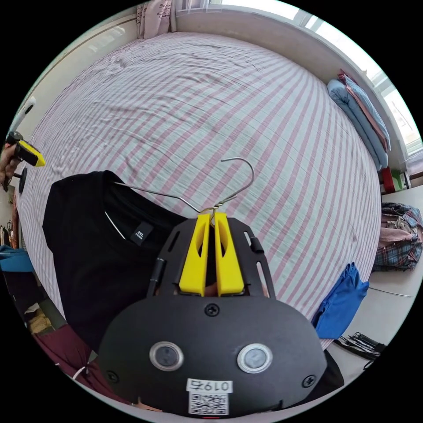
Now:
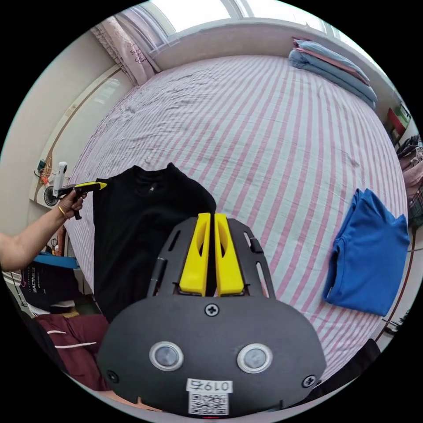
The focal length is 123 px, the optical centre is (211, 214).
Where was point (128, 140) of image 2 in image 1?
[102, 105]
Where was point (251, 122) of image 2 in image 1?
[303, 168]
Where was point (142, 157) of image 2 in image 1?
[120, 150]
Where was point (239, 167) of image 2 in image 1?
[282, 236]
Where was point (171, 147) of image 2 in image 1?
[184, 155]
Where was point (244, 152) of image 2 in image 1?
[291, 215]
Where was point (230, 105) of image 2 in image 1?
[280, 123]
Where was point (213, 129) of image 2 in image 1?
[260, 156]
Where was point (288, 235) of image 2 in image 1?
[297, 304]
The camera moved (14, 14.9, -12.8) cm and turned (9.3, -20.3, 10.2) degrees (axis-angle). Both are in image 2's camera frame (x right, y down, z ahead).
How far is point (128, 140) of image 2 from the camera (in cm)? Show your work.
In image 1: (102, 105)
Lens distortion: too large to triangulate
Estimated depth ≈ 49.5 cm
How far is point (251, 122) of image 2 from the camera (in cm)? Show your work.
In image 1: (303, 168)
Lens distortion: too large to triangulate
Estimated depth ≈ 28.4 cm
